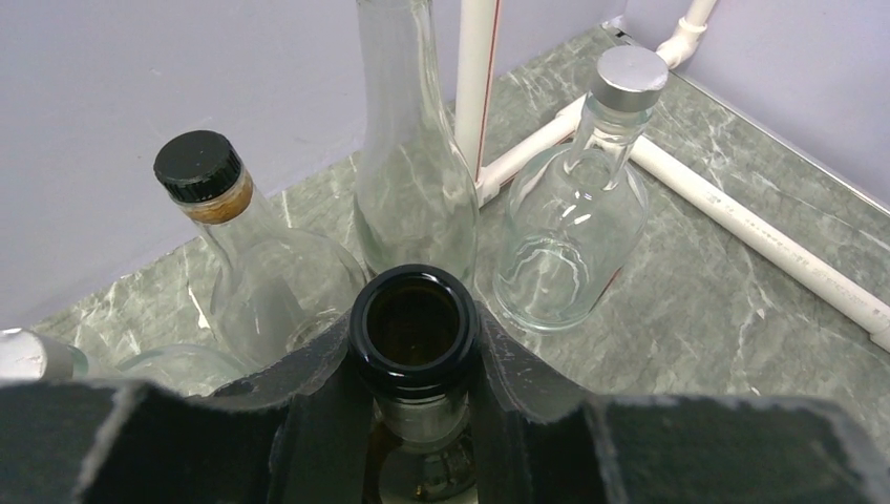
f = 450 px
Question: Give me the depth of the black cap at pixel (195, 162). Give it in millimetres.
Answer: 162 millimetres.

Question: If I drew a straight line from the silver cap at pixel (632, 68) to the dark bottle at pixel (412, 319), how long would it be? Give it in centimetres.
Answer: 16 centimetres.

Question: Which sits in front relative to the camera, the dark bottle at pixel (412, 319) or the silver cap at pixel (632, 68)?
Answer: The dark bottle.

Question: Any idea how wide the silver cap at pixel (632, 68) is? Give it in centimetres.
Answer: 3 centimetres.

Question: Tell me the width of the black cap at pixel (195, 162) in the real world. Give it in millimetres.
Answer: 27 millimetres.

